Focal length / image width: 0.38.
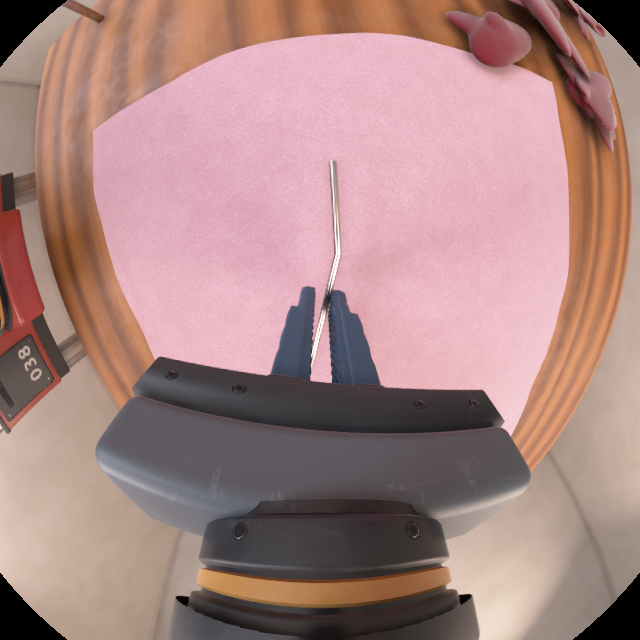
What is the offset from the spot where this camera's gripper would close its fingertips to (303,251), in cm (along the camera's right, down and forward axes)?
(-1.8, -5.2, 2.7)

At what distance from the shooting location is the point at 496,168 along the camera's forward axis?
0.183 m

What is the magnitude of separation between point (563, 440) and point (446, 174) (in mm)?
2946

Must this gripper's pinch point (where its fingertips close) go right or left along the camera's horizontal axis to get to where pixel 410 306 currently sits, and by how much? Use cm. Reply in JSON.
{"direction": "right", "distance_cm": 9.8}

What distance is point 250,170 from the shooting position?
0.198m

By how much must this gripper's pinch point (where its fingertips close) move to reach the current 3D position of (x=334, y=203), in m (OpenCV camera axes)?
(0.009, -0.071, -0.039)

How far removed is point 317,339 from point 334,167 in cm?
14.4

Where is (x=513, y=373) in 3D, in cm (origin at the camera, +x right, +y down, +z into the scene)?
(31.4, 8.7, 30.6)

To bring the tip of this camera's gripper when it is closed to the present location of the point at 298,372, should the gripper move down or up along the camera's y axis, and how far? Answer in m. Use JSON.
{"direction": "down", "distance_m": 0.037}

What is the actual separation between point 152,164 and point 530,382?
64.0cm

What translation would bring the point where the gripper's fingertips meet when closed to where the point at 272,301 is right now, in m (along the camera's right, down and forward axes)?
(-0.052, -0.004, 0.051)

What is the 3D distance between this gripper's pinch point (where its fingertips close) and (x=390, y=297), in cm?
8.7

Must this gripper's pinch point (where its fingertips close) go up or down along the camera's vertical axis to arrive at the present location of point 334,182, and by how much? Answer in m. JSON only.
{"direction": "up", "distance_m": 0.085}

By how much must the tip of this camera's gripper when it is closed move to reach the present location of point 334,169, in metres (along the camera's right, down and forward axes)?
(0.009, -0.095, -0.051)

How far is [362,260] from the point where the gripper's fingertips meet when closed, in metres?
0.067

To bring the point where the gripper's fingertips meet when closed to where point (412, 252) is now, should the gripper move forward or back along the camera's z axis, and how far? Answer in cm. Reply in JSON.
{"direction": "forward", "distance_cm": 2.4}

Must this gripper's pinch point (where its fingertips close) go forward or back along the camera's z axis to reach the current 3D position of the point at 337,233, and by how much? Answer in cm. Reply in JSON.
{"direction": "back", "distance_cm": 3.0}

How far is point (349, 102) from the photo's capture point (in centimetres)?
16.6

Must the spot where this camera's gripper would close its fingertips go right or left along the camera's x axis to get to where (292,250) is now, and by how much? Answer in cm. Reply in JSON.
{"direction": "left", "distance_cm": 2.9}

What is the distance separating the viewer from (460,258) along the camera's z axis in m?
0.232
